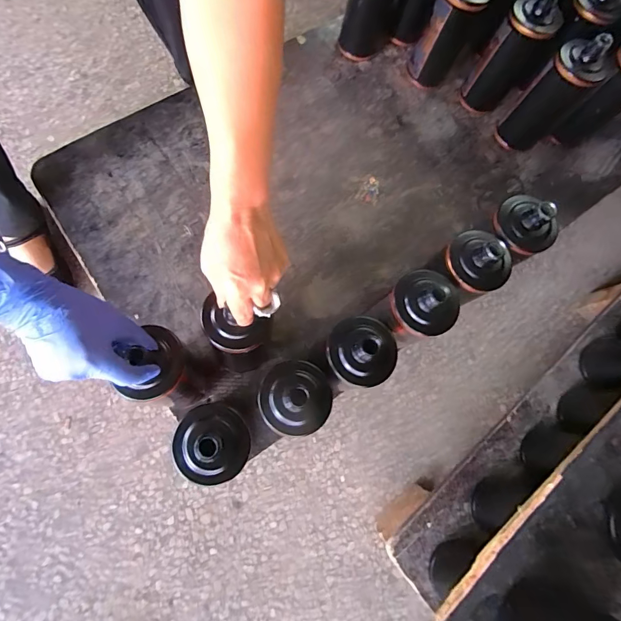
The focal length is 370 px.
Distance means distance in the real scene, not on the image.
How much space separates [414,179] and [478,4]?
0.878 feet

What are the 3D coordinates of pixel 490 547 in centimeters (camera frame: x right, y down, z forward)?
(16.6, 22.0, 36.3)

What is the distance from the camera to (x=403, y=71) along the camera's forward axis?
28.10 inches

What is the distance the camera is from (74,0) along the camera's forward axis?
796 millimetres

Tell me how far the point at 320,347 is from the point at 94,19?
0.904m

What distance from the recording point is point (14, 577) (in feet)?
1.885

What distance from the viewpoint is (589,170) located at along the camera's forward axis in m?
0.727

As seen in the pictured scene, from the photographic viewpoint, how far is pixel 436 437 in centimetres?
68.8

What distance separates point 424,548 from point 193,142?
0.738 m

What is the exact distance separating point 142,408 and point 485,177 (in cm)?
73.7

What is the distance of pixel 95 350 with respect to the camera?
303 mm

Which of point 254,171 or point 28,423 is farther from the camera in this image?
point 28,423

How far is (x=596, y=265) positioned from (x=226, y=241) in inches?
33.25

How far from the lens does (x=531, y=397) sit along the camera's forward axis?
61.5cm

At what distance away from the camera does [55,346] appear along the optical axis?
0.975 feet

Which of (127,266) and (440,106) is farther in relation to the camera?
(440,106)

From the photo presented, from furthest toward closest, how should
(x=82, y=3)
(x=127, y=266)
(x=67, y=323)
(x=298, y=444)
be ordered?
1. (x=82, y=3)
2. (x=298, y=444)
3. (x=127, y=266)
4. (x=67, y=323)

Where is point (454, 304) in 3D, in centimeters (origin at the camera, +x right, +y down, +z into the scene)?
(17.0, -0.9, 44.9)

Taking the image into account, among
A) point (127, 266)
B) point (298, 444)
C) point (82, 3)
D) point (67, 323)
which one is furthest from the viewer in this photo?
point (82, 3)

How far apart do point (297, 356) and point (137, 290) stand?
0.270 metres

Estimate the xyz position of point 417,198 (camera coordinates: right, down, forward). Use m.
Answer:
(0.190, -0.200, 0.664)

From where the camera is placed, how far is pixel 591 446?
1.285 ft

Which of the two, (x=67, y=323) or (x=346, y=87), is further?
(x=346, y=87)
